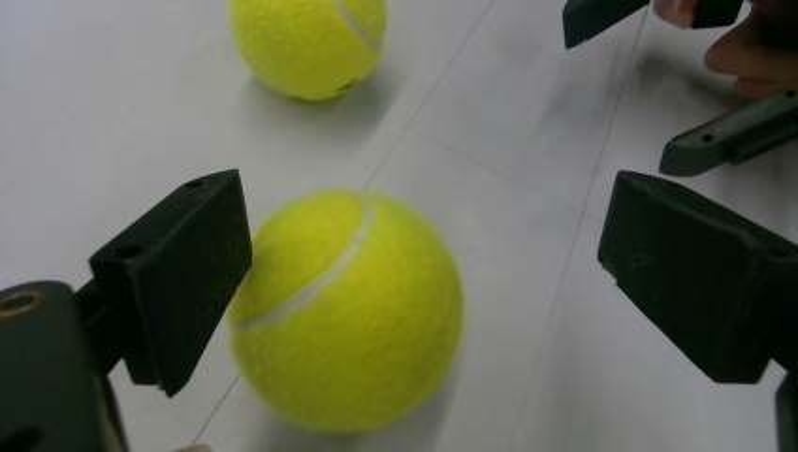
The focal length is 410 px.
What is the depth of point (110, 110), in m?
0.18
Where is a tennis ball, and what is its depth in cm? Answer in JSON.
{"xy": [345, 313], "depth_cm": 9.0}
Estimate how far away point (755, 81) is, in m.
0.21
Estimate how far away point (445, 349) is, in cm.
10.4
